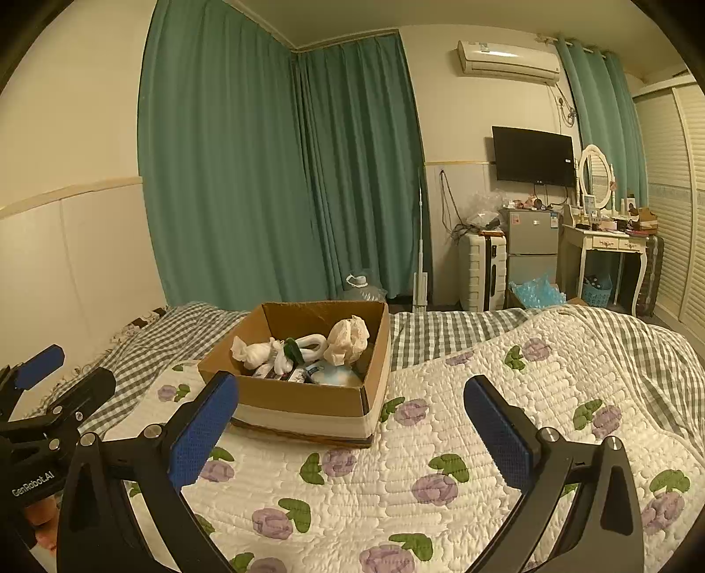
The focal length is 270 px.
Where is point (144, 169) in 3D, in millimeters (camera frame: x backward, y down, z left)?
(-663, -437, 717)

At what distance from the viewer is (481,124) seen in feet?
5.238

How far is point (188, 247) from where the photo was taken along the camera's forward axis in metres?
0.974

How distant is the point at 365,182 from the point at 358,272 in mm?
745

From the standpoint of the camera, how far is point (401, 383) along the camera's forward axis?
1.259ft

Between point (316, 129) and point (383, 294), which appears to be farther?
point (316, 129)

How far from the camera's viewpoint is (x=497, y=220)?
1538mm

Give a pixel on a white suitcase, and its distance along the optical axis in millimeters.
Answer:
[483, 269], 1601 millimeters

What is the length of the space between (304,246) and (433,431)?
1847 mm

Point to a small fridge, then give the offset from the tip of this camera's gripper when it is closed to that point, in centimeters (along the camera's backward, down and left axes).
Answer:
(533, 246), offset (-134.9, -36.1, -119.5)

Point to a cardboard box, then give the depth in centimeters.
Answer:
[303,396], 26.5 centimeters

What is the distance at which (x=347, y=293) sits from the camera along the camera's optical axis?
165.2cm

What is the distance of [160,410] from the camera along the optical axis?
354 millimetres

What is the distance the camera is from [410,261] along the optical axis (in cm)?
218.5

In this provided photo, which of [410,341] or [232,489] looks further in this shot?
[410,341]

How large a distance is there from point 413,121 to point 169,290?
1.984m

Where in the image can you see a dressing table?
(609, 246)

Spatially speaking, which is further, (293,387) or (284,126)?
(284,126)

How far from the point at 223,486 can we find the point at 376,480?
190 millimetres

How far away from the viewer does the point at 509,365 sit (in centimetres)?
31.8

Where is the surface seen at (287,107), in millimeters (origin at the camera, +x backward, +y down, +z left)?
(-1639, -1400, 478)
